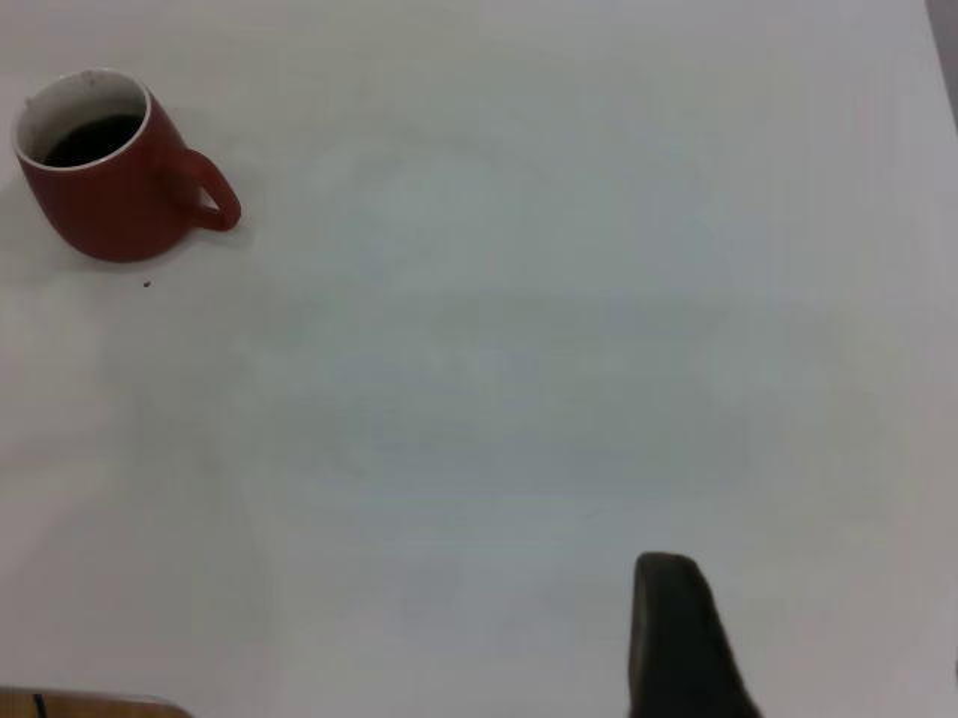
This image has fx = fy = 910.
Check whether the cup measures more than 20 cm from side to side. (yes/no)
no
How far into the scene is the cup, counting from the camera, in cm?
51.5 cm
